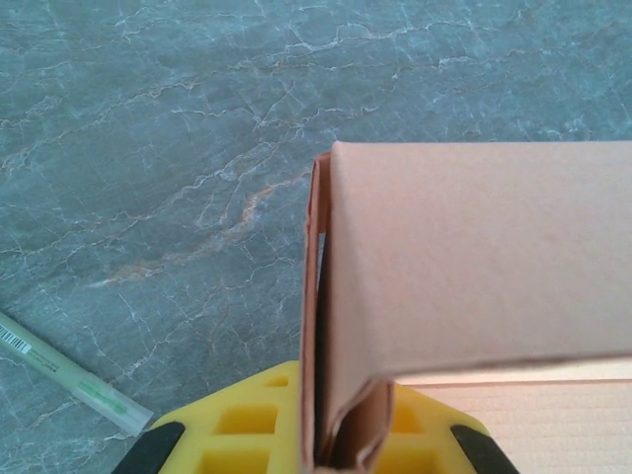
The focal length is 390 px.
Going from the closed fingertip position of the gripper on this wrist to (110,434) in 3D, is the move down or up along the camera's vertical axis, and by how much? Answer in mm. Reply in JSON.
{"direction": "down", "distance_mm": 65}

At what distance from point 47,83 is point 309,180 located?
173 mm

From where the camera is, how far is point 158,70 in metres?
0.260

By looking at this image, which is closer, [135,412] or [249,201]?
[135,412]

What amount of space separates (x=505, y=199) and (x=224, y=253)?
17.9 centimetres

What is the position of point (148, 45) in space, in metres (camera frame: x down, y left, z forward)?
(-0.131, 0.111, 0.264)

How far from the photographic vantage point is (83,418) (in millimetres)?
192

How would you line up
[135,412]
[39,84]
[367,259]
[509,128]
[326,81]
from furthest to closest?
[509,128] → [326,81] → [39,84] → [135,412] → [367,259]

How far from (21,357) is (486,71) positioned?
0.394m

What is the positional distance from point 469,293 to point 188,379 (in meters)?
0.185

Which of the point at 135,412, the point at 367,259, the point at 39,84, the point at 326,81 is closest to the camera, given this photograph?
the point at 367,259

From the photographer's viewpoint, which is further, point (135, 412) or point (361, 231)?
point (135, 412)

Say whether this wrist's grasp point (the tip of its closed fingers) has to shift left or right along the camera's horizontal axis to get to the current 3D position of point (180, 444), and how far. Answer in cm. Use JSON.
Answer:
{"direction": "left", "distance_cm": 2.1}

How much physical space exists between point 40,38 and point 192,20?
9.7cm

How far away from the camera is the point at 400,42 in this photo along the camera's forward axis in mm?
327

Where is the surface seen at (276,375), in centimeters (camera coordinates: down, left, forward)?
(2.9, 0.7, 8.3)

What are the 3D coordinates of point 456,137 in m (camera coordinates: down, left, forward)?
(-0.081, -0.117, 0.312)

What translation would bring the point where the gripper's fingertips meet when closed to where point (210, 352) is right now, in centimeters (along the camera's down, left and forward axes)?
(2.9, 5.7, 12.4)

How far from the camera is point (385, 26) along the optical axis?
12.92 inches

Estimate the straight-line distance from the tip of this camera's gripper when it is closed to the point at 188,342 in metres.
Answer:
0.143

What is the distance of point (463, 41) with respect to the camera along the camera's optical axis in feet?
1.144

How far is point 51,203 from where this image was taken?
218 millimetres

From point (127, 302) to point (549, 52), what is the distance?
0.431 meters

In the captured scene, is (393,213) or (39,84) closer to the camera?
(393,213)

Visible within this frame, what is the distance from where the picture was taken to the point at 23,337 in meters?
0.187

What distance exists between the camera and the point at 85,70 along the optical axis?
247 mm

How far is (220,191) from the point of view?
0.809 feet
